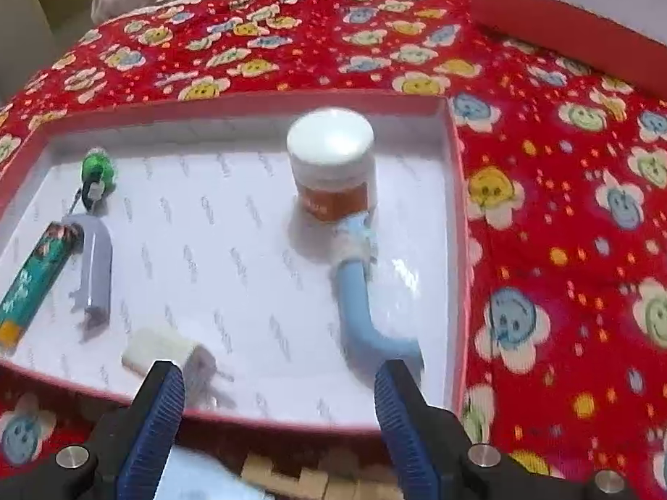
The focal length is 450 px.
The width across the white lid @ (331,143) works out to 0.039 metres.
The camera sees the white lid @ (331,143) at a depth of 0.196 metres.
